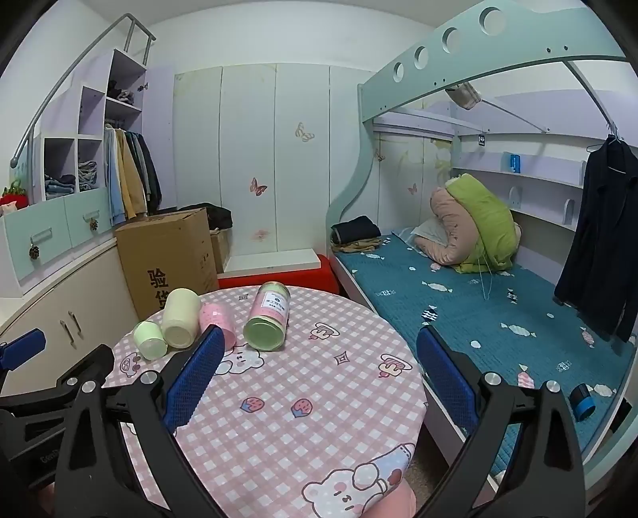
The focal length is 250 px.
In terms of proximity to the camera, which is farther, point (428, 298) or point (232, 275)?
point (232, 275)

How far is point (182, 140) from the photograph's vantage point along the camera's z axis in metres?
1.421

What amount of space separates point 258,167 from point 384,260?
3.505 ft

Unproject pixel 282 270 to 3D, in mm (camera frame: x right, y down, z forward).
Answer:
(-235, 74, 1562)

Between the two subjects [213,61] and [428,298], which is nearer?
[428,298]

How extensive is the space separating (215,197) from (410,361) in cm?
167.1

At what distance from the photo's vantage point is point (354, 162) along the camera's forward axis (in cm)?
173.6

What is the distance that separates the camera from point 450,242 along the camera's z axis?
133.9 cm

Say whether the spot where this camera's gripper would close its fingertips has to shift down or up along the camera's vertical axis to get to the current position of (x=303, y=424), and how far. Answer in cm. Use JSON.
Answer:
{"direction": "down", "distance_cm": 16.6}

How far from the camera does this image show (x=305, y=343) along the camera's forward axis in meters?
0.408

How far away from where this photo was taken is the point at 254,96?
4.682ft

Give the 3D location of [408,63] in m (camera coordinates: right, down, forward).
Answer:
(0.436, -0.964, 0.865)

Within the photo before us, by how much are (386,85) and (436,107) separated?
85.5cm

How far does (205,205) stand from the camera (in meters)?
1.532

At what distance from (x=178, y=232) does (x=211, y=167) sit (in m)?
0.789

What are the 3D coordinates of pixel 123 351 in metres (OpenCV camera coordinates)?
(-0.388, 0.182, 0.346)

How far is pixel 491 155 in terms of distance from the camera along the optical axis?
55.51 inches

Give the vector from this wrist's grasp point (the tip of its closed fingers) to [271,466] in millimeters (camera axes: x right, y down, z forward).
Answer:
(-53, 189, 63)

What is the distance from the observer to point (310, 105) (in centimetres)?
152.7

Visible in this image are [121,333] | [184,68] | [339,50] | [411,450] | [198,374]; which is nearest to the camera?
[198,374]

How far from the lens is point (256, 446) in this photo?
21.7cm

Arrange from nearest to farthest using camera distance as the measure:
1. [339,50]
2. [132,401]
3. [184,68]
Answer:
[132,401], [184,68], [339,50]

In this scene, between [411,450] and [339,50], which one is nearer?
[411,450]

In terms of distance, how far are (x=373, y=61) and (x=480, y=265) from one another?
5.626 ft

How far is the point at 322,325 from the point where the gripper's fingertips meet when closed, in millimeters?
339

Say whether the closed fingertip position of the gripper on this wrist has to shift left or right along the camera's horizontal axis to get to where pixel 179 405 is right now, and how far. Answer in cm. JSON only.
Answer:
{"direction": "left", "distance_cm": 4.9}

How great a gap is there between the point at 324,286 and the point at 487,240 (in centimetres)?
107.2
